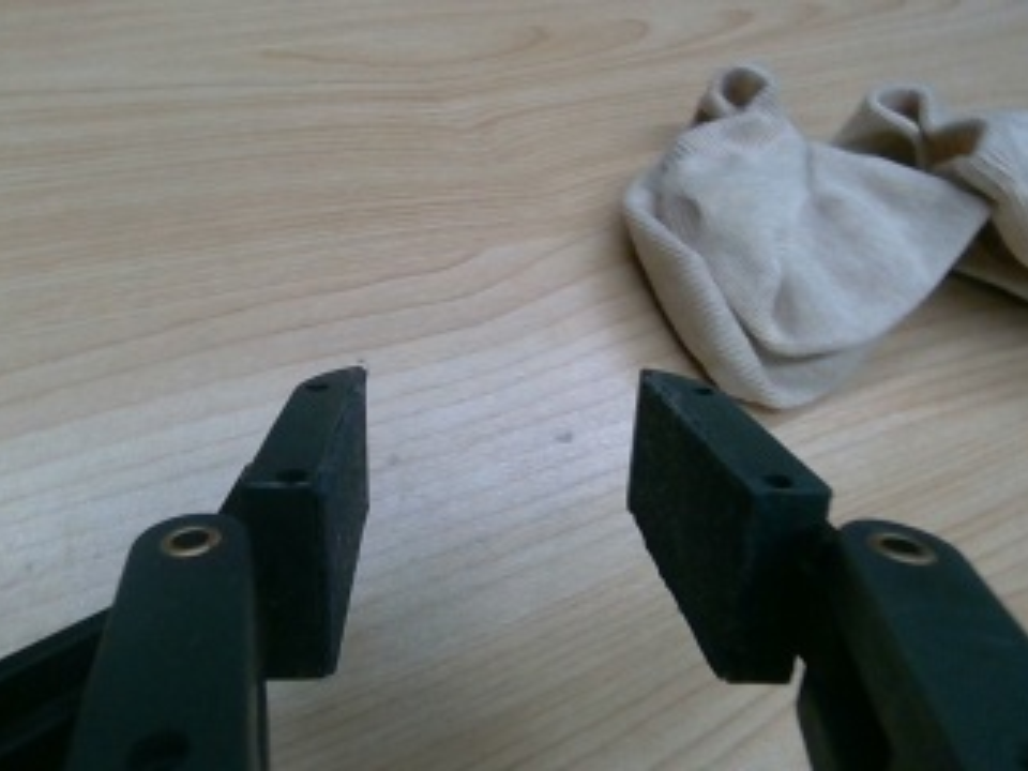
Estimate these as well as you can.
Planning a pinch grasp: is the sock at pixel <801, 236> narrower than the 10 centimeters finger gap?
Yes
distance from camera to the sock at pixel <801, 236>?
16.7 centimeters
